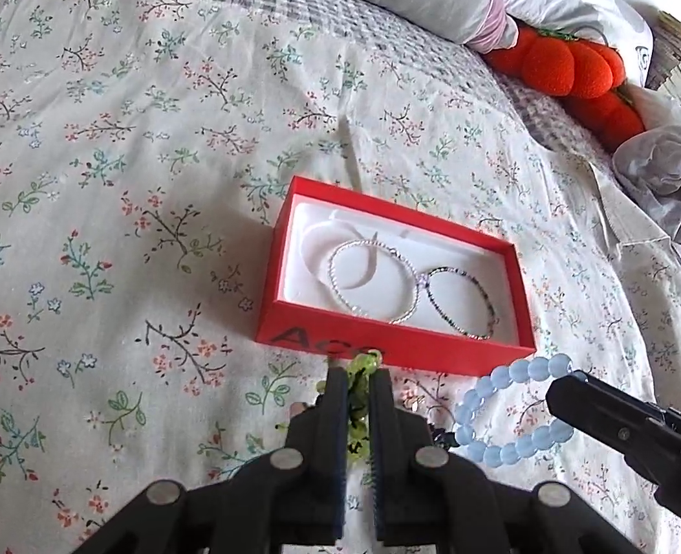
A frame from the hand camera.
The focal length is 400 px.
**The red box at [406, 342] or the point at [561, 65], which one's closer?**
red box at [406, 342]

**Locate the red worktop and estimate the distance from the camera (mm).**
not in frame

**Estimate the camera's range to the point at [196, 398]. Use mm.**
203

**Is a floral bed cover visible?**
yes

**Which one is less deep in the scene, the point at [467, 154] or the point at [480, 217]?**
point at [480, 217]

